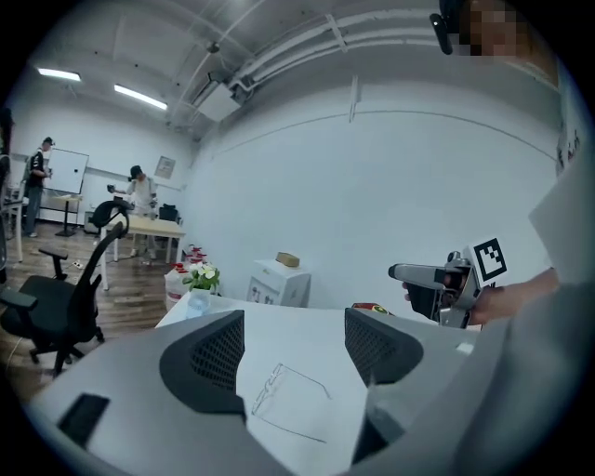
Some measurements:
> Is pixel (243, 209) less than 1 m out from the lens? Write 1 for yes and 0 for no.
0
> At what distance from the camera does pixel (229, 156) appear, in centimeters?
201.3 cm or so.
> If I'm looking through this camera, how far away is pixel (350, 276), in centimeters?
83.2 cm, roughly.
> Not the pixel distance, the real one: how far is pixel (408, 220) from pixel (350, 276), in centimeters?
Roughly 48.5 cm.
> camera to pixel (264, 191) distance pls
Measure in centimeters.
137.2 cm from the camera.
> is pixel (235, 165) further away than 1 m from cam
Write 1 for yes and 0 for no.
1
